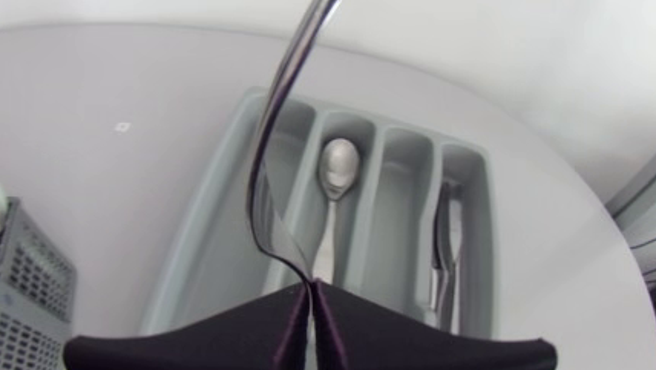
pixel <152, 115> vs pixel <469, 115> farther - Pixel <469, 115>
pixel <126, 108> vs pixel <75, 304> farther - Pixel <126, 108>
depth to pixel <172, 178> - 355 mm
